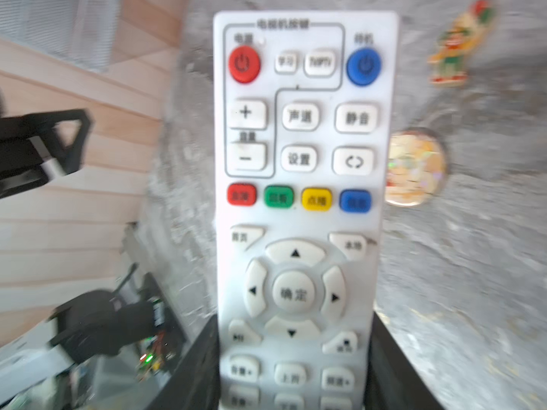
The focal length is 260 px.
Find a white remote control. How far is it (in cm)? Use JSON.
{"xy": [305, 68], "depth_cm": 6.4}
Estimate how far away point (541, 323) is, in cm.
14.6
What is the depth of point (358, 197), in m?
0.067
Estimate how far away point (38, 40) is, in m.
0.443
